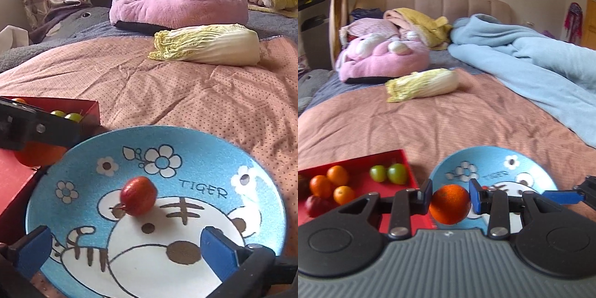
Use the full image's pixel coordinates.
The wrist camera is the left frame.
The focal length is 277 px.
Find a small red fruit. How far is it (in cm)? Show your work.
Pixel: (138, 194)
Opposite edges: (131, 216), (145, 176)
Apparent size = sqrt((145 - 131)**2 + (216 - 176)**2) = 42 px
Physical size ~ 3.4 cm
Distance = focal length * physical size / apparent size = 277 * 3.4 / 42 = 22.4 cm
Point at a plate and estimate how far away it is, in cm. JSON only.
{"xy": [268, 200], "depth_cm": 20.4}
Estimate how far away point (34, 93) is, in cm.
43.7
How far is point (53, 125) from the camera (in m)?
0.155
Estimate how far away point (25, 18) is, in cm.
145.1
